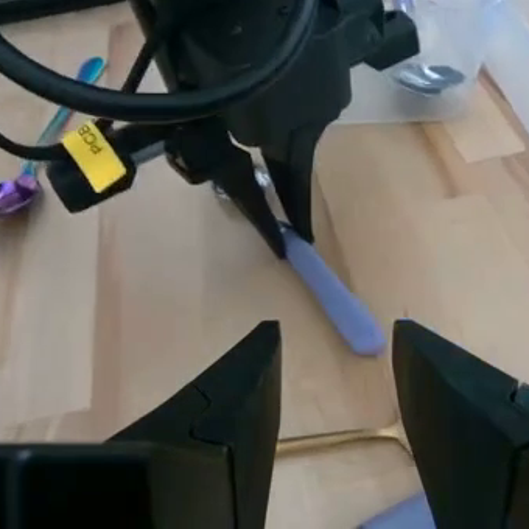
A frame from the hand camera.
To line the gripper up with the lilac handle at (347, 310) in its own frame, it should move 1.5 cm right and 6.2 cm down.
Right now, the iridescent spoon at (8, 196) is 28.8 cm from the gripper tips.
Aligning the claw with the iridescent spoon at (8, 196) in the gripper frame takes 19.3 cm left and 2.3 cm down.
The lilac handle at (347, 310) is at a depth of 25.5 cm.
